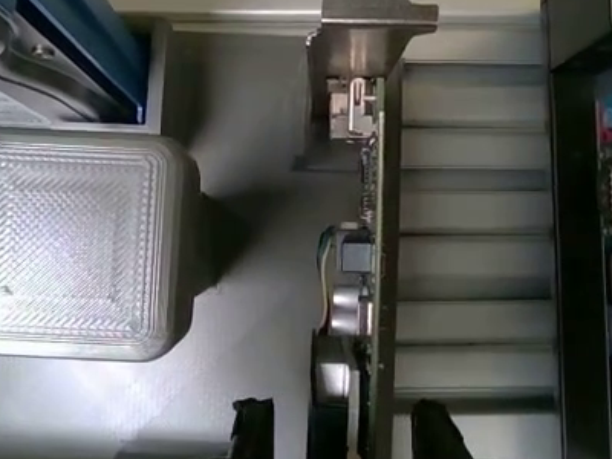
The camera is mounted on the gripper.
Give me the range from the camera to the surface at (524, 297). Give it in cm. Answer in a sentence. The surface at (524, 297) appears at a camera distance of 22.2 centimeters.
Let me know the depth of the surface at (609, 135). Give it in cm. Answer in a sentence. The surface at (609, 135) lies at roughly 19.8 centimeters from the camera.
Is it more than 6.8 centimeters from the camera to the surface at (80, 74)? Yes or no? Yes
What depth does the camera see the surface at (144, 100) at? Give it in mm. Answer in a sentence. In camera coordinates, the surface at (144, 100) has a depth of 179 millimeters.
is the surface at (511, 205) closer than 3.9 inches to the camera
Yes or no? No
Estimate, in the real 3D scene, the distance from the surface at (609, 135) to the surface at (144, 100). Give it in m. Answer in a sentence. The estimated distance from the surface at (144, 100) to the surface at (609, 135) is 0.151 meters.
